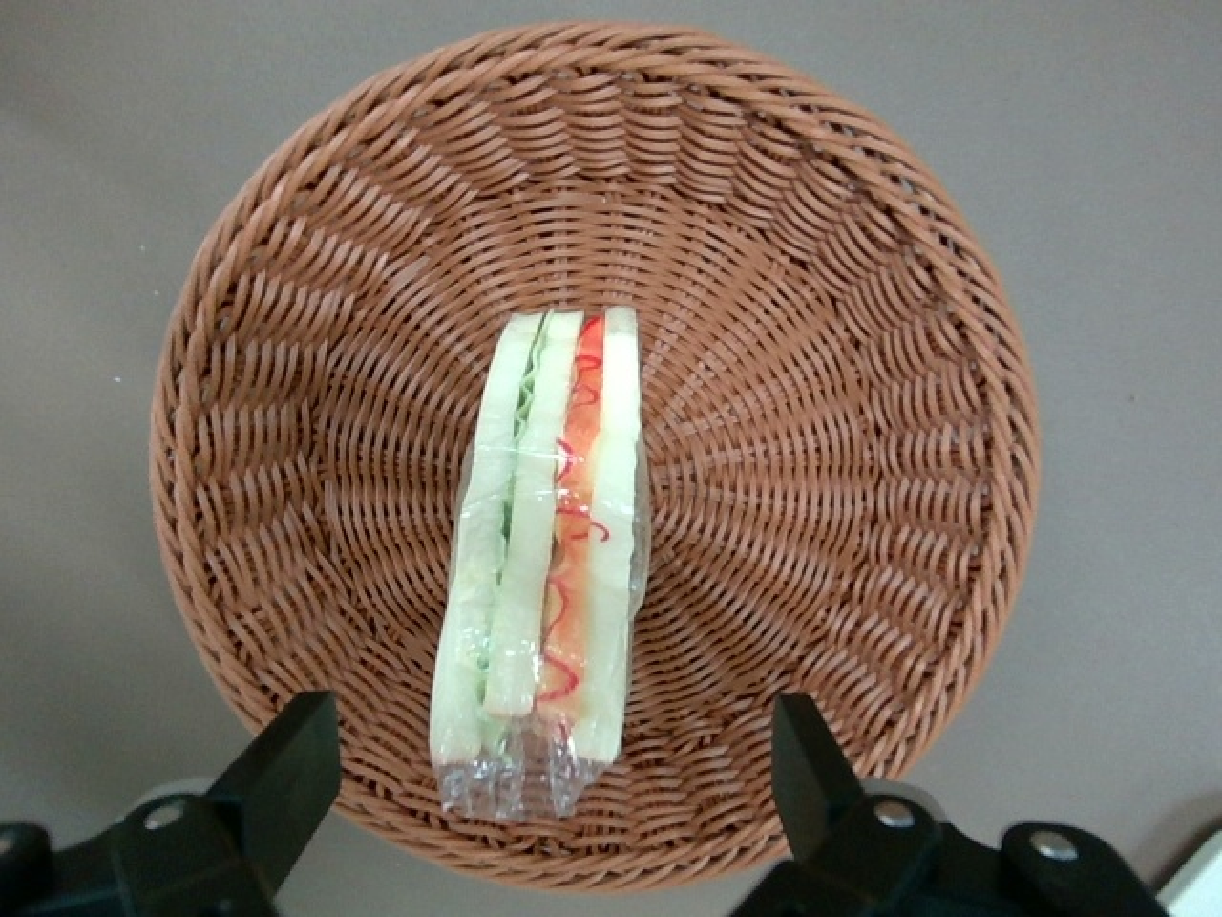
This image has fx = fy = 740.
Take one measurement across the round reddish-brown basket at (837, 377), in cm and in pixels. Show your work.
Actual span ≈ 29.2 cm
Edges: (229, 702), (953, 208)
Span in pixels = √((953 - 229)² + (702 - 208)²) = 876 px
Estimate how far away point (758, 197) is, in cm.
25.8
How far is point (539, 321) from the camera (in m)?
0.255
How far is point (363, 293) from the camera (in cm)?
27.5
